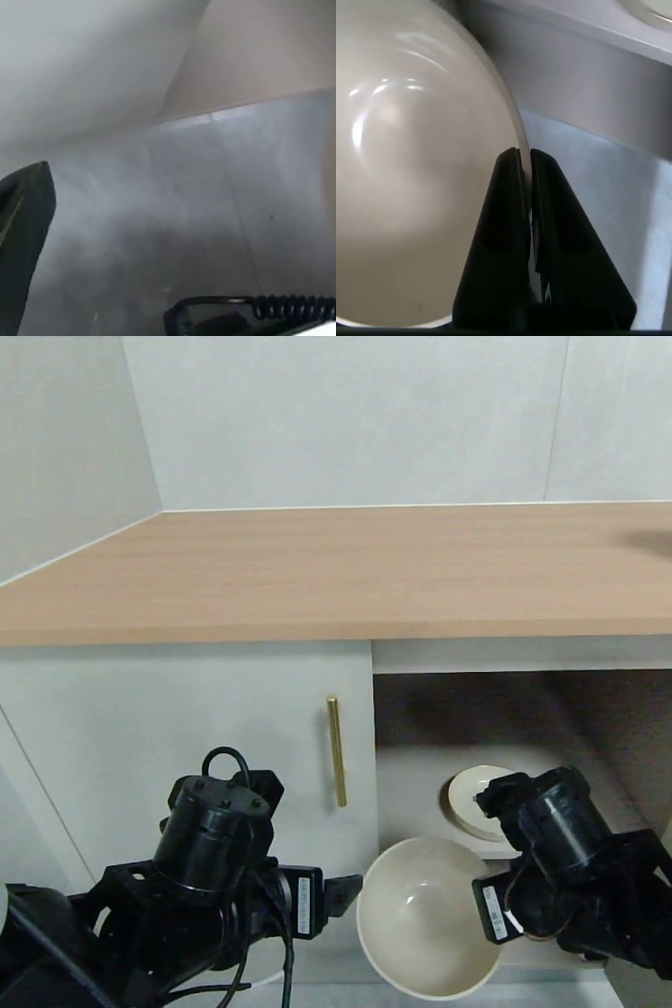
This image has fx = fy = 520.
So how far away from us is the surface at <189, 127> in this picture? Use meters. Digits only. 0.700
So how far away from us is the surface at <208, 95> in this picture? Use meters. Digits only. 0.574
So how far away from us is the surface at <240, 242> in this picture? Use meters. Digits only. 0.686
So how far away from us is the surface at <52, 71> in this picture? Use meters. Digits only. 0.327
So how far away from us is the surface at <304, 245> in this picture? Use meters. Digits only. 0.702
